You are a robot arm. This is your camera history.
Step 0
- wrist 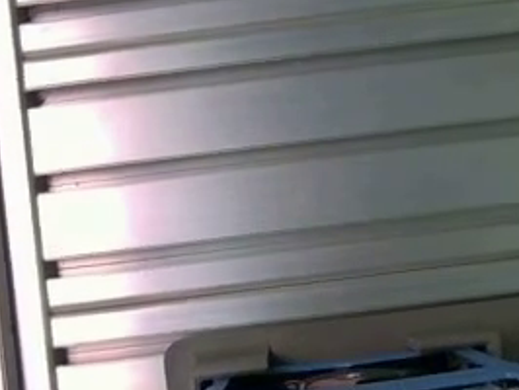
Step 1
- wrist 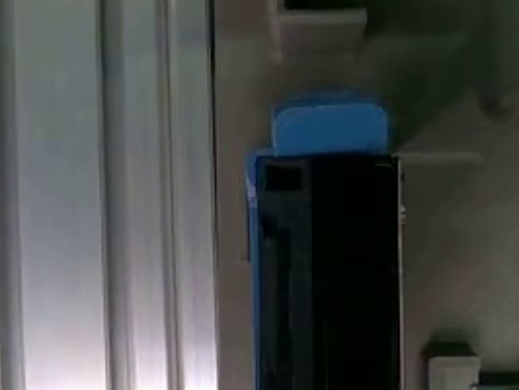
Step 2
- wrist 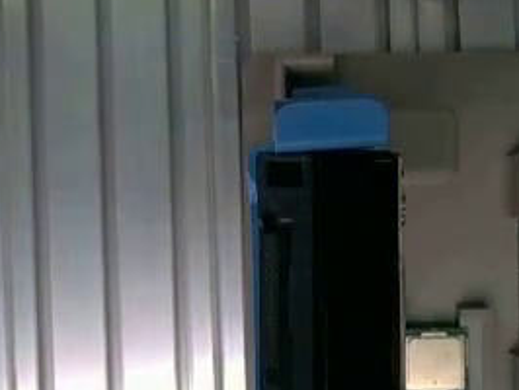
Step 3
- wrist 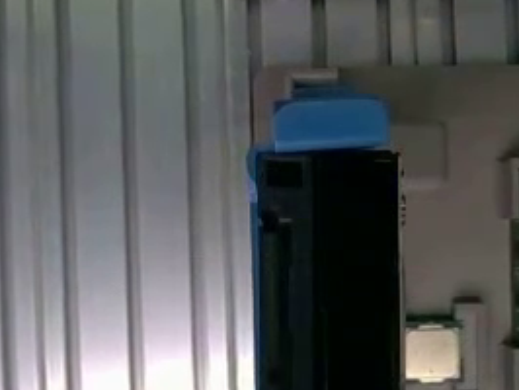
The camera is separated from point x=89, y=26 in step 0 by 365mm.
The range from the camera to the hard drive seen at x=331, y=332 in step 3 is 115mm.
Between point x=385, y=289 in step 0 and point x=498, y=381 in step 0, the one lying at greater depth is point x=385, y=289 in step 0.
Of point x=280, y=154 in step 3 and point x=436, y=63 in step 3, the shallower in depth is point x=280, y=154 in step 3.
